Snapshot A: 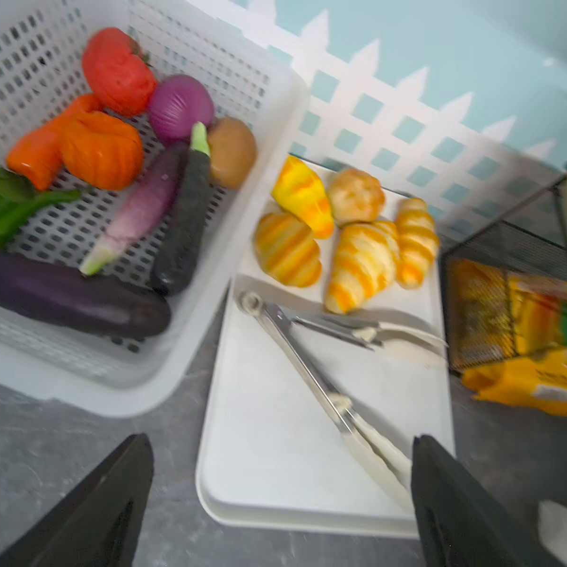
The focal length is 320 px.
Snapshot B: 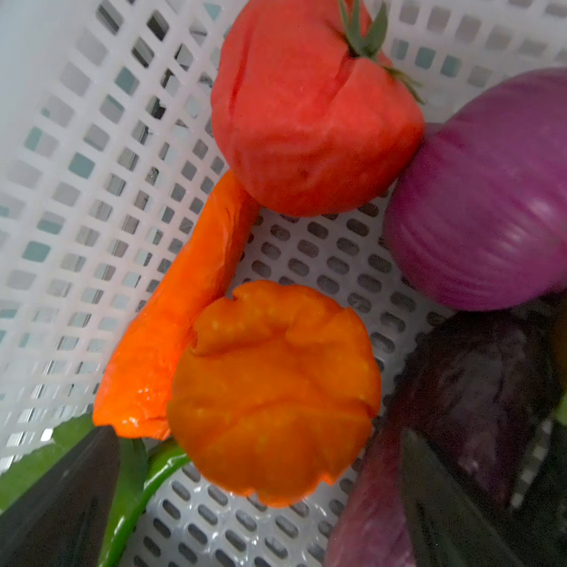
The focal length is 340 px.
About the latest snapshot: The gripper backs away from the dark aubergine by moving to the left.
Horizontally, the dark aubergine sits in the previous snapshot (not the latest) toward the left.
